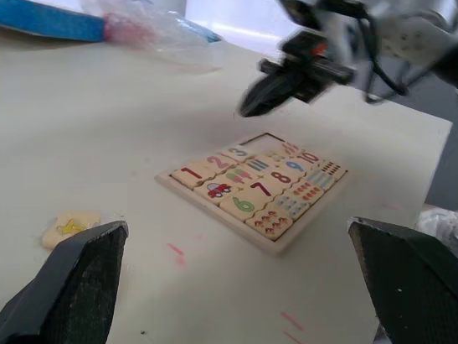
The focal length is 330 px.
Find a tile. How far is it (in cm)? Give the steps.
Position in the image: (270, 223)
Opposite edges: (256, 213), (285, 232)
Size in pixels = √((285 - 256)² + (232 - 213)²) = 35 px
True size ≈ 2.8 cm
Depth = focal length × true size / size in pixels = 330 × 2.8 / 35 = 26.4 cm
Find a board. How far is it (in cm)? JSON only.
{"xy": [264, 185], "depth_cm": 31.9}
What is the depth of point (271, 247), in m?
0.25
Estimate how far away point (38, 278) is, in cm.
6.5
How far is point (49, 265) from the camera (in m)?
0.07
